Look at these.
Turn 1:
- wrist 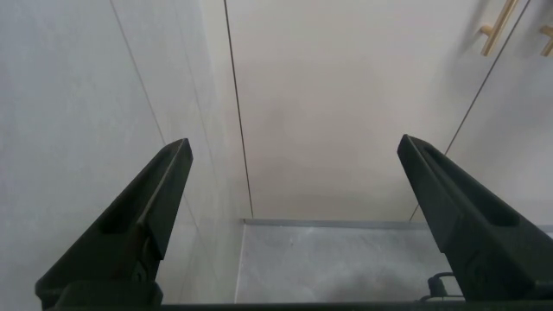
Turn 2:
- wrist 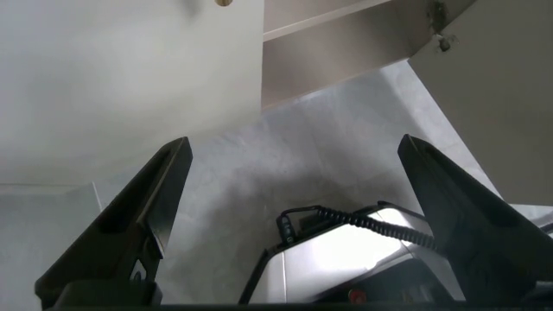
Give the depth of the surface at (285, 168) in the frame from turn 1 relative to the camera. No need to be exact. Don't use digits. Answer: Sixty-six centimetres.
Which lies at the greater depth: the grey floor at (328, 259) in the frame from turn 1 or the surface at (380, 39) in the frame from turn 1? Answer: The grey floor at (328, 259) in the frame from turn 1.
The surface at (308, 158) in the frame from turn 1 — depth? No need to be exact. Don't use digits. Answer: Sixty-three centimetres.
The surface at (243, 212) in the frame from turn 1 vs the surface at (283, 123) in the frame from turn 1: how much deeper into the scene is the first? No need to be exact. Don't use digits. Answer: Twenty centimetres.
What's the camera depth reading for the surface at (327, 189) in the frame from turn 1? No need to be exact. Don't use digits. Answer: Seventy centimetres.
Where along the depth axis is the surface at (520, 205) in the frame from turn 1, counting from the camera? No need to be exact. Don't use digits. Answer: Seventy-two centimetres.
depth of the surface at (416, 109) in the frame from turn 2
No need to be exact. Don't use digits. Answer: Seventy-nine centimetres.
